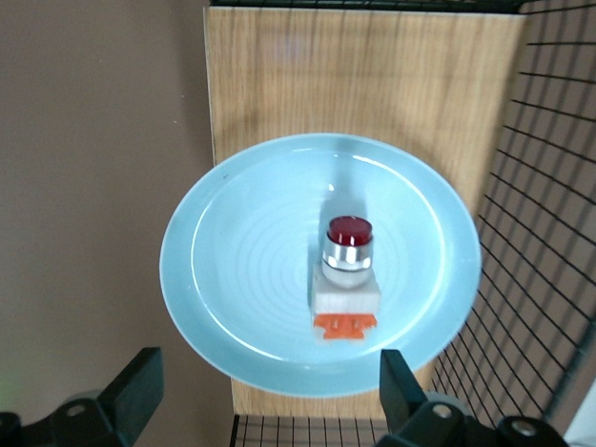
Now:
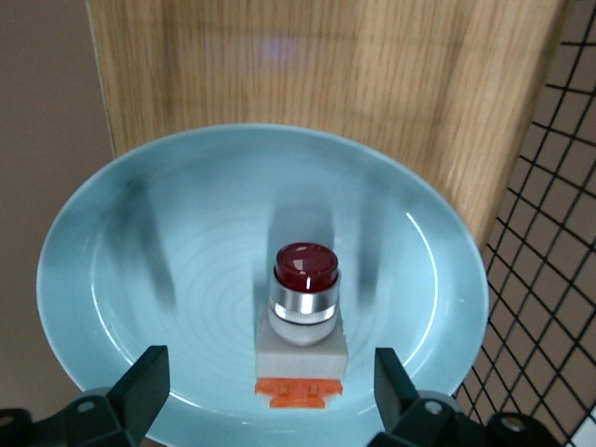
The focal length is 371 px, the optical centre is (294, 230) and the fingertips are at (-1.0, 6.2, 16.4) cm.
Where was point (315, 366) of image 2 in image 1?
[357, 304]
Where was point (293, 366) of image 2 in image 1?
[341, 304]
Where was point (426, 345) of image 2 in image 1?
[436, 296]
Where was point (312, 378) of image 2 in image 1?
[355, 314]
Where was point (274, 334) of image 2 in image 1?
[326, 281]
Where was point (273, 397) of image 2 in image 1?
[326, 330]
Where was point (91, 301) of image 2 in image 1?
[189, 266]
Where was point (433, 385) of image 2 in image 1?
[442, 326]
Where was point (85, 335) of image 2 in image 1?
[184, 292]
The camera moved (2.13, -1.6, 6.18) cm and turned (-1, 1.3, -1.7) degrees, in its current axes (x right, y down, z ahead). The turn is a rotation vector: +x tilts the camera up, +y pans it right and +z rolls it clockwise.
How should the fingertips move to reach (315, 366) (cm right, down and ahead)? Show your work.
In image 1: (357, 304)
Lens distortion: small
Corrected for the turn = (357, 304) rotated by (1, -1.3, 1.7) degrees = (346, 299)
Disparity in y = 299 - 366 = -67 px
Pixels from centre = 299 - 230 = 69 px
Depth = (focal length * move down - pixels from centre * move ahead) / disparity = (371 * (-1.6) - 69 * 6.18) / (-67) = (-593.6 - 426.42) / (-67) = -1020.02 / (-67) = 15.2 cm
Right of the camera = (x - centre x) * depth / focal length = (315 - 294) * 15.2 / 371 = 0.9 cm
Down from the camera = (y - centre y) * depth / focal length = (366 - 230) * 15.2 / 371 = 5.6 cm
Offset = (right, down, depth) - fingertips = (0.9, 5.6, 15.2) - (-1.0, 6.2, 16.4) = (1.9, -0.6, -1.2) cm
Would the fingertips close on that exact spot? yes
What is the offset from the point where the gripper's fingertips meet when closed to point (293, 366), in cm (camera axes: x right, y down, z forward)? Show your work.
In image 1: (341, 304)
Lens distortion: small
Corrected for the turn = (341, 304) rotated by (1, -1.3, 1.7) degrees = (330, 298)
Disparity in y = 298 - 366 = -68 px
Pixels from centre = 298 - 230 = 68 px
Depth = (focal length * move down - pixels from centre * move ahead) / disparity = (371 * (-1.6) - 68 * 6.18) / (-68) = (-593.6 - 420.24) / (-68) = -1013.84 / (-68) = 14.9 cm
Right of the camera = (x - centre x) * depth / focal length = (293 - 294) * 14.9 / 371 = 0.0 cm
Down from the camera = (y - centre y) * depth / focal length = (366 - 230) * 14.9 / 371 = 5.5 cm
Offset = (right, down, depth) - fingertips = (0.0, 5.5, 14.9) - (-1.0, 6.2, 16.4) = (1.0, -0.7, -1.5) cm
Would the fingertips close on that exact spot? yes
